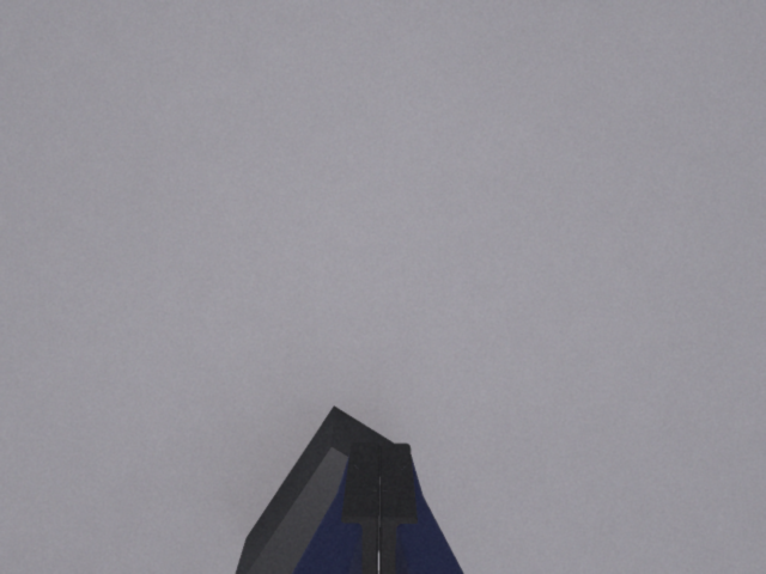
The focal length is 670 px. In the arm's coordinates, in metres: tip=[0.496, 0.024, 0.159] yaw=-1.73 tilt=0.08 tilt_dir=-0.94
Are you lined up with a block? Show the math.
Block: pixel (304, 496)
Where the gripper would land: (369, 388)
Offset right in the image ≈ -0.021 m
Offset up in the image ≈ -0.022 m
Image right, in the arm's axes = (cos(yaw), sin(yaw)) = (cos(-1.73), sin(-1.73)) = (-0.159, -0.987)
Image up, in the arm's axes = (-sin(yaw), cos(yaw)) = (0.987, -0.159)
Move = offset right × image right + offset up × image up = -0.021 × (-0.159, -0.987) + (-0.022) × (0.987, -0.159) = (-0.018, 0.024) m
New position = tip + move = (0.496, 0.024) + (-0.018, 0.024) = (0.478, 0.048) m
Length of the move = √((-0.018)² + 0.024²) = 0.030 m
Lined up (within 0.02 m)? 0.030 ≥ 0.02, so no
